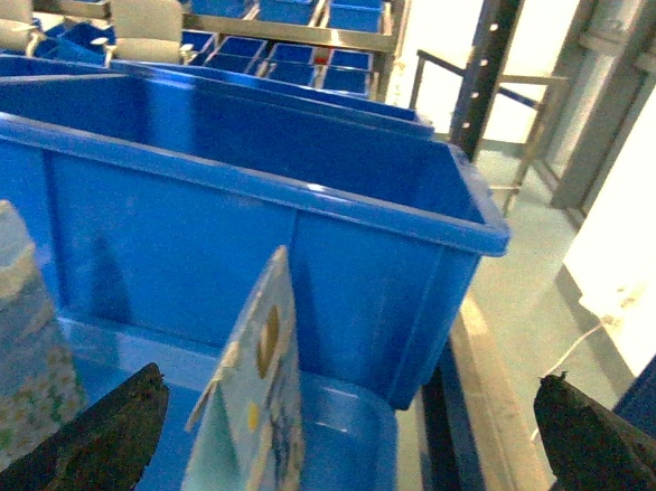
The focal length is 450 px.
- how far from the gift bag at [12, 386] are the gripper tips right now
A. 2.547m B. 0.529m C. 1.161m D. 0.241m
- D
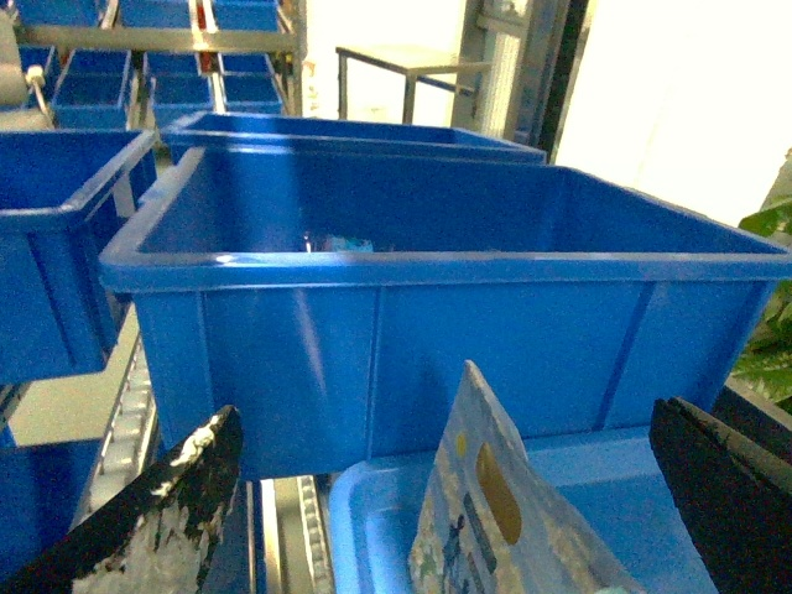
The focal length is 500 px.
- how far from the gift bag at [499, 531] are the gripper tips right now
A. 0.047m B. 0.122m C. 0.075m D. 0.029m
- B
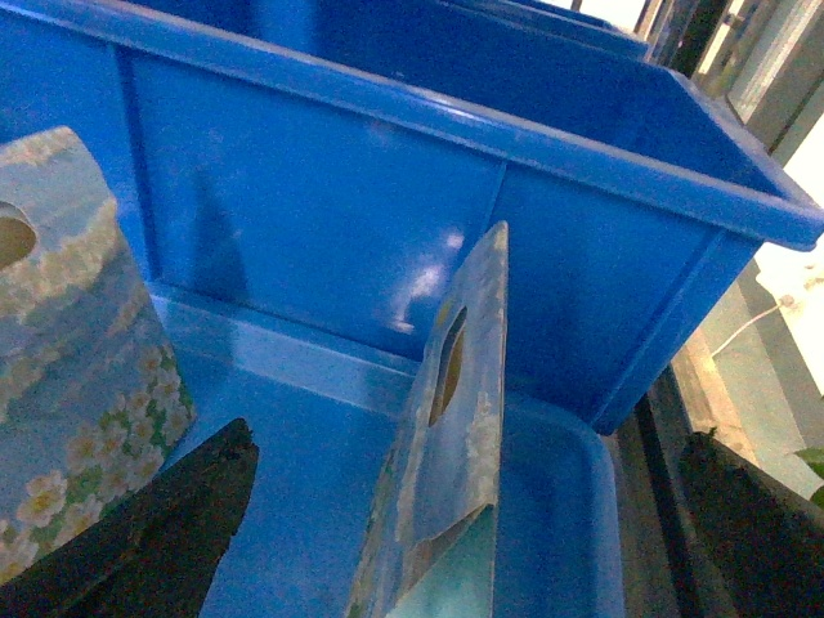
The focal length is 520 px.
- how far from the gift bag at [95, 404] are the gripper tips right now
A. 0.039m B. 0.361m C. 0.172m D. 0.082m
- C
